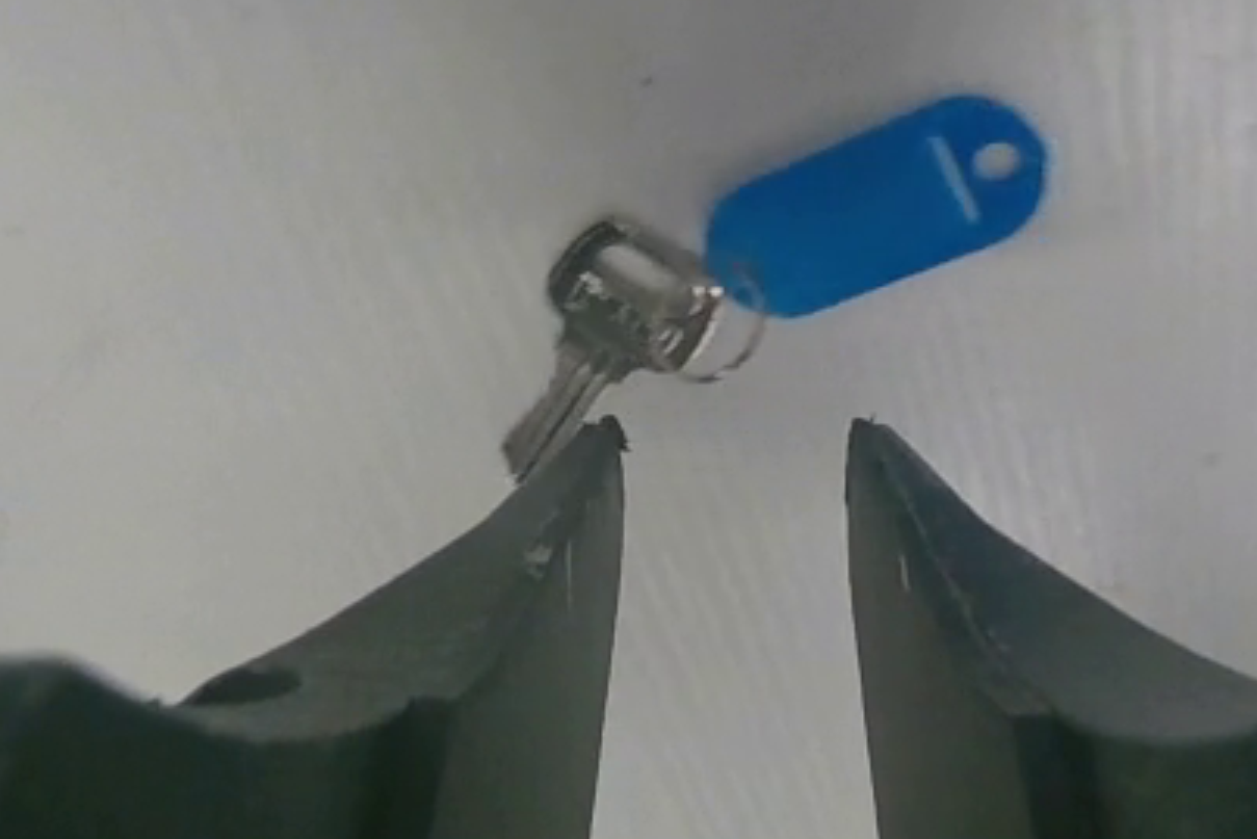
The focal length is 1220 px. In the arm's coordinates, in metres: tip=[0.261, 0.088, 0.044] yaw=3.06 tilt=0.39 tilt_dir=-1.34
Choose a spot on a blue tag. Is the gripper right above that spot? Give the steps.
Blue tag: pixel (909, 194)
Going straight down, the gripper lands at: (761, 317)
Error right in the picture ≈ 0.020 m
Error up in the picture ≈ 0.021 m
Picture right, in the arm's axes = (cos(yaw), sin(yaw)) = (cos(3.06), sin(3.06)) = (-0.997, 0.082)
Picture up, in the arm's axes = (-sin(yaw), cos(yaw)) = (-0.082, -0.997)
Move = error right × picture right + error up × picture up = 0.020 × (-0.997, 0.082) + 0.021 × (-0.082, -0.997) = (-0.022, -0.019) m
New position = tip + move = (0.261, 0.088) + (-0.022, -0.019) = (0.239, 0.069) m
Distance to move = √((-0.022)² + (-0.019)²) = 0.029 m
Lined up (within 0.02 m)? 0.029 ≥ 0.02, so no
